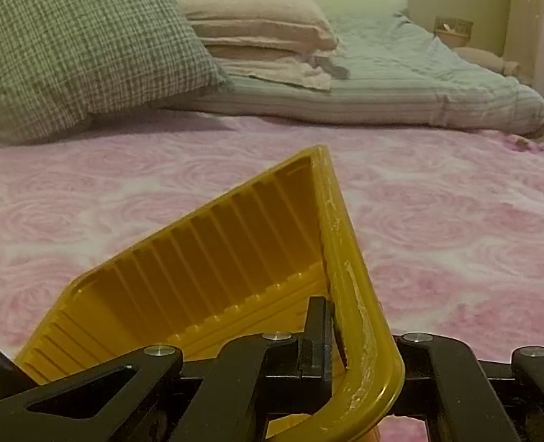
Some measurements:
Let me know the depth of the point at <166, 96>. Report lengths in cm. Approximately 84.7 cm.
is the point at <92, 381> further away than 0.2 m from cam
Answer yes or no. No.
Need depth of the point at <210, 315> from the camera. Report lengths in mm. Approximately 363 mm.
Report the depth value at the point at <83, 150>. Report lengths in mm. Approximately 737 mm.
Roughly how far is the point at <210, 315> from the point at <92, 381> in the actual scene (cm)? Approximately 28.6 cm.
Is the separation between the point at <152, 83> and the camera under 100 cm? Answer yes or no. Yes.
